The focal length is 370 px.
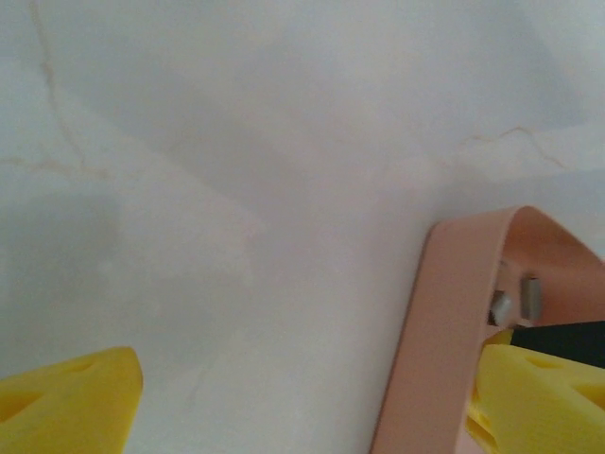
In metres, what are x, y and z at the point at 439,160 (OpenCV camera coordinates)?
(0.072, -0.035, 0.196)

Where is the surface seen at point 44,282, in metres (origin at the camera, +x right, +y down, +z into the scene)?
(-0.074, 0.016, 0.106)

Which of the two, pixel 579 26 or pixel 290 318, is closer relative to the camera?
pixel 290 318

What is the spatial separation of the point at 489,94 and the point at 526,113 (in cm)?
4.3

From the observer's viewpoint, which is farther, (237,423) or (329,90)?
(329,90)

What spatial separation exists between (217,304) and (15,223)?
6.5 cm

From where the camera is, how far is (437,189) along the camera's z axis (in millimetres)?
195

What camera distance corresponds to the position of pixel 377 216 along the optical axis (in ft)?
0.567

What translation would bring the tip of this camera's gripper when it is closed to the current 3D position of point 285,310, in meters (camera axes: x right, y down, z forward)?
(-0.008, -0.002, 0.053)

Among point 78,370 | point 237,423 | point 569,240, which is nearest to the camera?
point 78,370

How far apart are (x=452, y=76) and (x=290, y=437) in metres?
0.196

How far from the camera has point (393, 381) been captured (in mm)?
169

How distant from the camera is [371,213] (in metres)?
0.171

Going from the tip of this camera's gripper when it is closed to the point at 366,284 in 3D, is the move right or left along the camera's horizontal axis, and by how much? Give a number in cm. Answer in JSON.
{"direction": "right", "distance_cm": 2.7}

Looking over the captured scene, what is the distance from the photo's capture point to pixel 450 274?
16.6cm

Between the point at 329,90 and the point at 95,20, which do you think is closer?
the point at 95,20

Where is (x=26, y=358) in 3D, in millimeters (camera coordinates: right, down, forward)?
(-77, 37, 103)

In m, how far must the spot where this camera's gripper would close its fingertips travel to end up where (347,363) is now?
0.076

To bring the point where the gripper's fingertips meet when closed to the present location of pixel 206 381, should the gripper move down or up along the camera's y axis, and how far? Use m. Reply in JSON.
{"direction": "down", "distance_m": 0.020}

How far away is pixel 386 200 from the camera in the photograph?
0.577ft

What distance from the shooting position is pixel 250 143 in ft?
0.458

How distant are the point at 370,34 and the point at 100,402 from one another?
0.174m

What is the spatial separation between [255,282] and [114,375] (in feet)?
0.207

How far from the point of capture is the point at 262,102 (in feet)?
0.466

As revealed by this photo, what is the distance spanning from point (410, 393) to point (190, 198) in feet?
0.400

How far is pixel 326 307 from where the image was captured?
15.7cm

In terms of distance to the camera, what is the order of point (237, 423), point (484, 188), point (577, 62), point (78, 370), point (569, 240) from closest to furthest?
point (78, 370), point (237, 423), point (569, 240), point (484, 188), point (577, 62)
